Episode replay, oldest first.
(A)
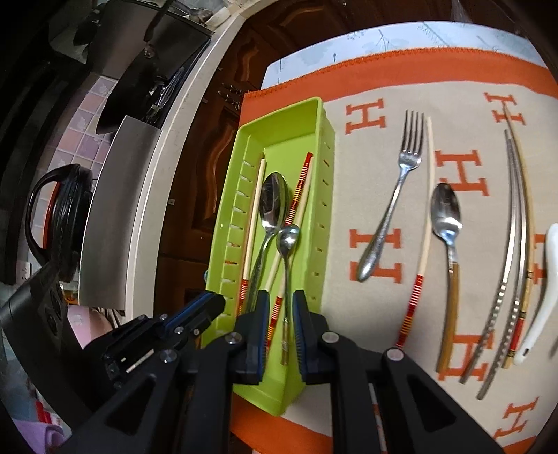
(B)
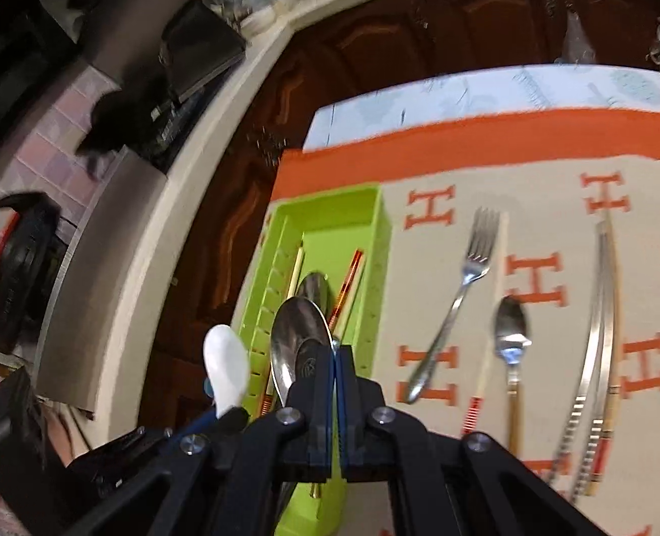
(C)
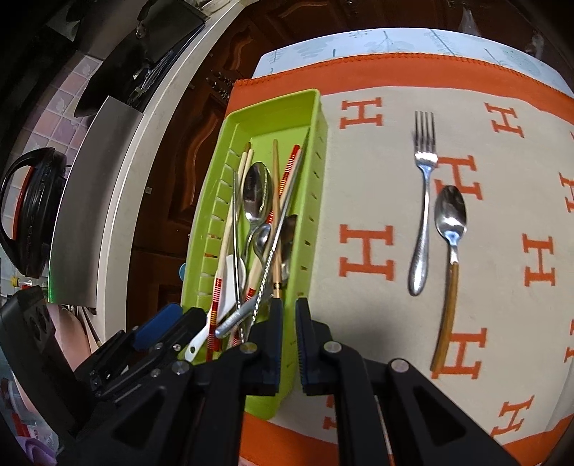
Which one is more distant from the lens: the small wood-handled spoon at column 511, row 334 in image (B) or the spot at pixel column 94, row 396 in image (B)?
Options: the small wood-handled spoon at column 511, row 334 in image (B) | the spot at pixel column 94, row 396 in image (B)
the spot at pixel column 94, row 396 in image (B)
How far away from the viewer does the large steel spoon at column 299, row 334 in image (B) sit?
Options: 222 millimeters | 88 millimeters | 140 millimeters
140 millimeters
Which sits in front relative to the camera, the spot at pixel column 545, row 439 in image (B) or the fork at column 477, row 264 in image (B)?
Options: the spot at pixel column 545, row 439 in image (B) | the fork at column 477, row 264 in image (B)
the spot at pixel column 545, row 439 in image (B)
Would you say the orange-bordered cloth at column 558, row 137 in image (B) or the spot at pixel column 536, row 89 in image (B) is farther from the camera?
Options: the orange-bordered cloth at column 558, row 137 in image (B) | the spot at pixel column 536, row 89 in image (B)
the spot at pixel column 536, row 89 in image (B)
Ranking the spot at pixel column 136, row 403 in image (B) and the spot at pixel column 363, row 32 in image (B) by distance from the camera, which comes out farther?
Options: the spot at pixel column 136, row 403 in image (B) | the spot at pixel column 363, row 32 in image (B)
the spot at pixel column 363, row 32 in image (B)
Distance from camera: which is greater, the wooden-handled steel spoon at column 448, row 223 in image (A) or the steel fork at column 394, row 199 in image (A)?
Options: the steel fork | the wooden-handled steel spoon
the steel fork
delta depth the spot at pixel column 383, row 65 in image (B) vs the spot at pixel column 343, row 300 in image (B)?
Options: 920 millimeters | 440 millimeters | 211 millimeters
440 millimeters
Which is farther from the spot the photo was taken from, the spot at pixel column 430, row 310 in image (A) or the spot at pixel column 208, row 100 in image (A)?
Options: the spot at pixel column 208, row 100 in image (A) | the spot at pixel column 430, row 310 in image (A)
the spot at pixel column 208, row 100 in image (A)
